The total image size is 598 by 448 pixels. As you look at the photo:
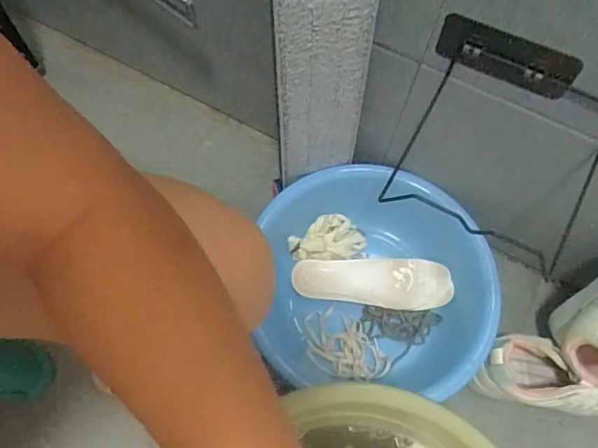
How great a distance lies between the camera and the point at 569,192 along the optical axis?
0.591 m

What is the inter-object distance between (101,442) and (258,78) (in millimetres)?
551

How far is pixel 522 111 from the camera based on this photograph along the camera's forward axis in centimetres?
54.3

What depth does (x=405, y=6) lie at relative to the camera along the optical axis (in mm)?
508

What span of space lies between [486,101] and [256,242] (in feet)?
1.200

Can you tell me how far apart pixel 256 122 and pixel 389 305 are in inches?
14.53

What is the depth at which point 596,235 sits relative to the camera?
0.612m

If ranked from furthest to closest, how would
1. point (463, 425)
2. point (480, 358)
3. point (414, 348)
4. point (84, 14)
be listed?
point (84, 14) → point (414, 348) → point (480, 358) → point (463, 425)

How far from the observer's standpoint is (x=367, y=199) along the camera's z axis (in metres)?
0.727

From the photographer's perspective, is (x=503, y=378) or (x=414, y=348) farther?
(x=414, y=348)

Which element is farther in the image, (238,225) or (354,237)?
(354,237)

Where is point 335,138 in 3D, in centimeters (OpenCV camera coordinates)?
(4.8, -11.2, 65.2)

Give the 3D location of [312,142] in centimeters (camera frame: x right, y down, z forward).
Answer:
(1.8, -10.6, 64.1)

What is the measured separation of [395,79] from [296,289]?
320 millimetres

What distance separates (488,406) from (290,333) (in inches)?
11.40

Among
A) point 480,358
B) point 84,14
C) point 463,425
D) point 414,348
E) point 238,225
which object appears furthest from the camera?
point 84,14

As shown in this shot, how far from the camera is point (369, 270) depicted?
2.401 feet

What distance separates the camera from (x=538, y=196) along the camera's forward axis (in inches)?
24.82

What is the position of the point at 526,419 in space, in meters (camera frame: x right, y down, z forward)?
(0.310, 0.266, 0.673)

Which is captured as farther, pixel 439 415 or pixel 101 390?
pixel 101 390

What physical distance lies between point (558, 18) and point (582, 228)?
0.279 meters

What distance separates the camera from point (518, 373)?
2.247 ft

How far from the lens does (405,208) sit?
28.29 inches
